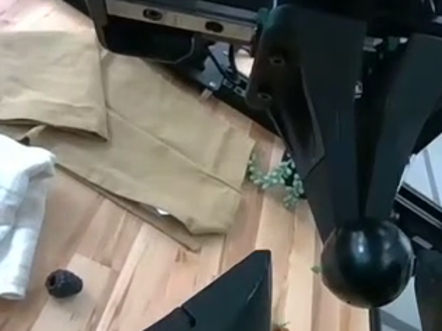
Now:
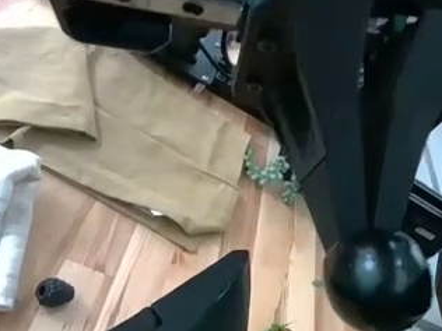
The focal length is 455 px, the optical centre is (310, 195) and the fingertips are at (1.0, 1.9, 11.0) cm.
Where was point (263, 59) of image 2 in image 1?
[274, 72]
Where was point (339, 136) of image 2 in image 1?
[336, 139]
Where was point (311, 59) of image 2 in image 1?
[314, 72]
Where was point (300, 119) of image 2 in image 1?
[303, 124]
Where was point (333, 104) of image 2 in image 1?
[332, 111]
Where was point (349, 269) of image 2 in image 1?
[342, 248]
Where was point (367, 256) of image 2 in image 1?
[358, 240]
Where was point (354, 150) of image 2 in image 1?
[350, 148]
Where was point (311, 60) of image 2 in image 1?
[314, 73]
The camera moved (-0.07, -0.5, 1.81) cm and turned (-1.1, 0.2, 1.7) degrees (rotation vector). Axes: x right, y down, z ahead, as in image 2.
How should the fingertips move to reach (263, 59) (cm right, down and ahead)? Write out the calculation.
Same point in image 1: (274, 72)
Lens distortion: small
Corrected for the turn = (274, 72) rotated by (1.1, -0.2, -1.7) degrees = (268, 64)
Parallax in x = 268 - 263 = 5 px, too small to triangulate
Depth by eye: about 13.0 cm
Right of the camera = (x - centre x) * depth / focal length = (263 - 310) * 13.0 / 455 = -1.3 cm
Down from the camera = (y - centre y) * depth / focal length = (59 - 195) * 13.0 / 455 = -3.9 cm
From the fingertips = (right, down, depth) - fingertips = (-1.3, -3.9, 13.0) - (1.0, 1.9, 11.0) = (-2.3, -5.8, 2.0) cm
Would the fingertips close on that exact spot? no
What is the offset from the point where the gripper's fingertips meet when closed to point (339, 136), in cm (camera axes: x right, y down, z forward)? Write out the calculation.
Same point in image 1: (336, 139)
Lens distortion: small
Corrected for the turn = (336, 139) rotated by (1.1, -0.2, -1.7) degrees = (333, 129)
Parallax in y = 129 - 136 = -7 px, too small to triangulate
Depth by eye: about 11.7 cm
Right of the camera = (x - centre x) * depth / focal length = (339 - 310) * 11.7 / 455 = 0.7 cm
Down from the camera = (y - centre y) * depth / focal length = (136 - 195) * 11.7 / 455 = -1.5 cm
From the fingertips = (right, down, depth) - fingertips = (0.7, -1.5, 11.7) - (1.0, 1.9, 11.0) = (-0.3, -3.4, 0.7) cm
Would the fingertips close on that exact spot? no
